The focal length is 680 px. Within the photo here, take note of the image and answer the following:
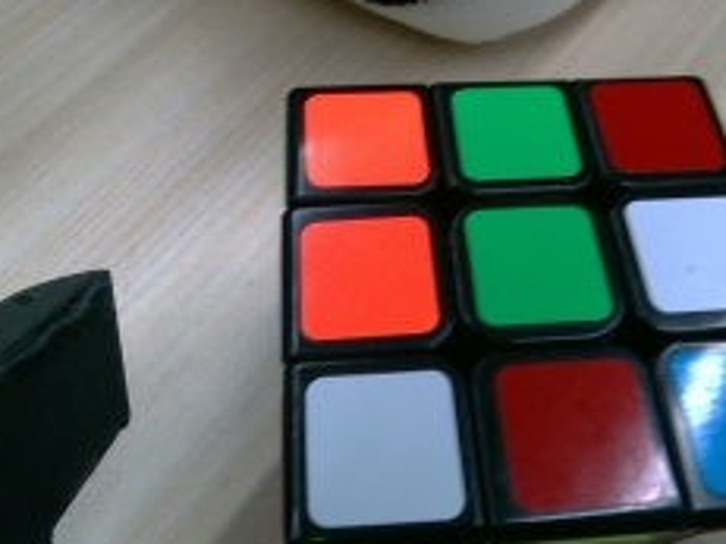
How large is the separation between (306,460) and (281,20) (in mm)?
140

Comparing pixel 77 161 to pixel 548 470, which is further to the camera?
pixel 77 161

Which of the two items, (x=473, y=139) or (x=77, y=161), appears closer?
(x=473, y=139)

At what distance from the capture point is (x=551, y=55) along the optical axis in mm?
167

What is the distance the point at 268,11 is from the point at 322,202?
0.400ft

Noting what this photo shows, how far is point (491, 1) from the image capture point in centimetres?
14.2

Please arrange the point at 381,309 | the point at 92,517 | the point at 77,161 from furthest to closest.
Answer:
the point at 77,161
the point at 92,517
the point at 381,309

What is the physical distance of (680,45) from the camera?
168 millimetres

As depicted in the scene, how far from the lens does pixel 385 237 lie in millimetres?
70

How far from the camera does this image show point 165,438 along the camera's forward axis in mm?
125

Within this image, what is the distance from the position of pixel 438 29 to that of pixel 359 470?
11.8 centimetres

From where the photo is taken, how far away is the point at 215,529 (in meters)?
0.117

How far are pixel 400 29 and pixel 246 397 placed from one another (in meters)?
0.101

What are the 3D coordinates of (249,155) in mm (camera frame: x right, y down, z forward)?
(-25, -26, 154)

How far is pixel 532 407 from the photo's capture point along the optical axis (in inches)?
2.47

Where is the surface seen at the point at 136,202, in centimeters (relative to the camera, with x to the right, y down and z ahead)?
(-4.8, -1.5, 14.9)

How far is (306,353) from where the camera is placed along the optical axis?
0.065 metres

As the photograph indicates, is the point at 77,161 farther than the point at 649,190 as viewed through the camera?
Yes

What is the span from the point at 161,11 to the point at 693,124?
0.143 metres

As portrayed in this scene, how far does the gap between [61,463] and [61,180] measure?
9.2cm

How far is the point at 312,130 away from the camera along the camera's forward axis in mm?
77

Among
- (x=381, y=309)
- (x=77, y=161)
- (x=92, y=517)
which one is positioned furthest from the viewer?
(x=77, y=161)

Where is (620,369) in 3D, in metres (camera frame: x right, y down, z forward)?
(0.025, 0.009, 0.064)
